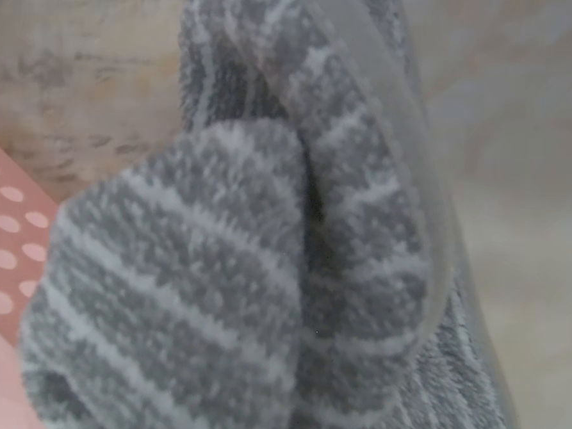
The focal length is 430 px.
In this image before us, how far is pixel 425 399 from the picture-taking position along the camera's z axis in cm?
13.9

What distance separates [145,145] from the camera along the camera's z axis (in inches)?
6.95

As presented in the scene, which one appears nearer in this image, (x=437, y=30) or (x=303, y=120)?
(x=303, y=120)

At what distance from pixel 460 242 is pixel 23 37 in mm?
197

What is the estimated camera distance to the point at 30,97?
0.182m

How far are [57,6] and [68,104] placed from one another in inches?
1.51

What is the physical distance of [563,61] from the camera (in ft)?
0.508

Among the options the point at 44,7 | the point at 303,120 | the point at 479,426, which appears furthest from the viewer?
the point at 44,7

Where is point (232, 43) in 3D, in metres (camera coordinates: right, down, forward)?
(-0.010, -0.027, 0.075)

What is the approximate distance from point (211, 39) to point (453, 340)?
114 millimetres

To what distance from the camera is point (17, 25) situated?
0.180 m

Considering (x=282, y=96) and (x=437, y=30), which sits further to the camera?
(x=437, y=30)

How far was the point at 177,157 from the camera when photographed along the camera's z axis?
0.060m

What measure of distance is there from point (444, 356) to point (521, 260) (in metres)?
0.046

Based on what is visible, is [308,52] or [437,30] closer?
[308,52]

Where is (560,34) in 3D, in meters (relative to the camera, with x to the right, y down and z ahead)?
(0.087, -0.054, 0.154)

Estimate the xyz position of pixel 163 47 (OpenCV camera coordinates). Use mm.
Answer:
(-51, -63, 172)

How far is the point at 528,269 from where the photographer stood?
0.530ft

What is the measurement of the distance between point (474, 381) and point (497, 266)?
0.131 feet

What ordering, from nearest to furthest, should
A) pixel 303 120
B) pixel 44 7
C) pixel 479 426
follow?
1. pixel 303 120
2. pixel 479 426
3. pixel 44 7

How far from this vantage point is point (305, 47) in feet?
0.226

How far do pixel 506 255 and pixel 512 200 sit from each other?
0.059 feet

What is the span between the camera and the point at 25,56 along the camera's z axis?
0.181 metres
